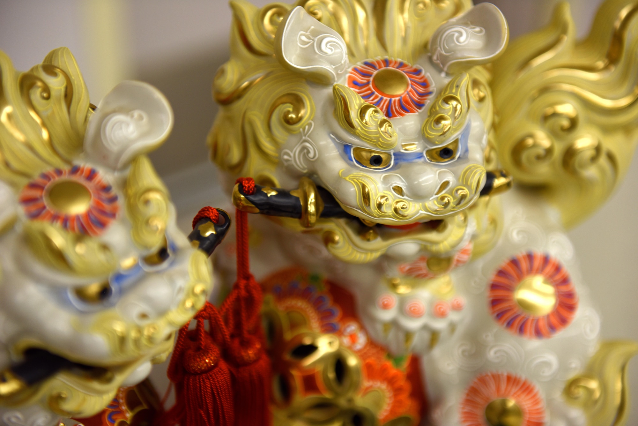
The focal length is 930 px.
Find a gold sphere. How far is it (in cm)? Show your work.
Position in the image: (68, 197)
Endpoints: (46, 192), (90, 201)
Apparent size = sqrt((90 - 46)^2 + (201 - 192)^2) = 45 px
Real size ≈ 1.5 cm
Depth = focal length * real size / apparent size = 930 * 1.5 / 45 = 31.0 cm
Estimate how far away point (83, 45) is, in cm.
46.3
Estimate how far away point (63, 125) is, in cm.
33.3
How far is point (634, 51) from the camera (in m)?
0.45
